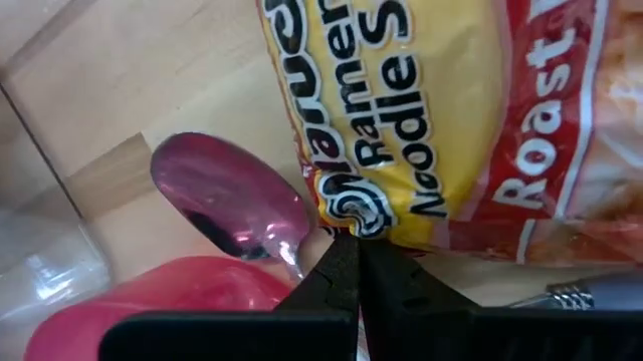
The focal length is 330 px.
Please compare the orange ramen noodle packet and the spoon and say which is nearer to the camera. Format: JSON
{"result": "orange ramen noodle packet"}

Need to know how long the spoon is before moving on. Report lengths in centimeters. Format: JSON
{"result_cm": 6}

